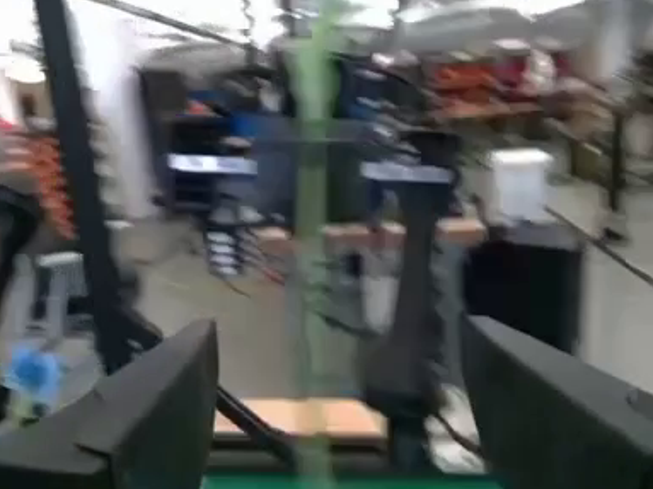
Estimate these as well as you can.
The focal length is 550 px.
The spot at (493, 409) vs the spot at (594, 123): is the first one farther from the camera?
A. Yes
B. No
B
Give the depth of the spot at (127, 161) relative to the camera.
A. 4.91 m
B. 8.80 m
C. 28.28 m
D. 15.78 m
A
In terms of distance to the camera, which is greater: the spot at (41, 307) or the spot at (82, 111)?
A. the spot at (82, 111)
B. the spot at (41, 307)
B
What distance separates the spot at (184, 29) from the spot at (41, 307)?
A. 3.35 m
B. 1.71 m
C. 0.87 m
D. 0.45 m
A
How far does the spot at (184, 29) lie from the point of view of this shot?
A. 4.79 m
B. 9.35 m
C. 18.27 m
A
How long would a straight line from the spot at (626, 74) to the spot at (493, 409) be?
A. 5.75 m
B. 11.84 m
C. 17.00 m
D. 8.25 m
A
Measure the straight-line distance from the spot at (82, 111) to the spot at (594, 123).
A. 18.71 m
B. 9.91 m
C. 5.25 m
C
